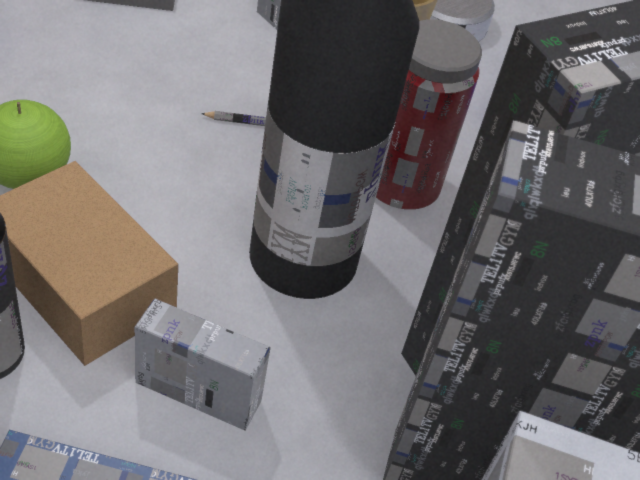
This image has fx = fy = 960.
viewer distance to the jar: 73 centimetres
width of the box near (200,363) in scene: 9 centimetres
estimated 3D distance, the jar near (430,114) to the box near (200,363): 26 centimetres
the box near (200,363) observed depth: 62 centimetres
